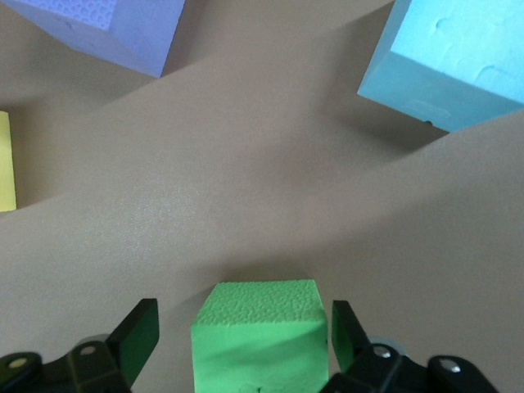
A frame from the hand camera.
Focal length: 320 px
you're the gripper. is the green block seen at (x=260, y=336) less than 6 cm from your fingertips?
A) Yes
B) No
A
